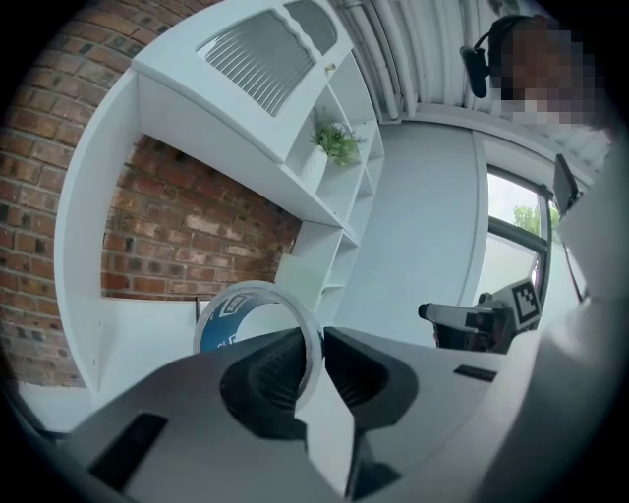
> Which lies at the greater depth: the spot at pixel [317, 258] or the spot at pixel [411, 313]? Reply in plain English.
I think the spot at pixel [411, 313].
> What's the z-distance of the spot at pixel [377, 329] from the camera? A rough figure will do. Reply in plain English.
Roughly 1006mm.
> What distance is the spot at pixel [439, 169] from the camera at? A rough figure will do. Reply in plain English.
992mm, roughly.
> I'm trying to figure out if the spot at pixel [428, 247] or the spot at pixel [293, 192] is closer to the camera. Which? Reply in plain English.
the spot at pixel [293, 192]
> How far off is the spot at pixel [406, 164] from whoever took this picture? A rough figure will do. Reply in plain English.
About 1152mm.
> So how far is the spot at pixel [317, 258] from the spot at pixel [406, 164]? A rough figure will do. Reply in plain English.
Roughly 1300mm.
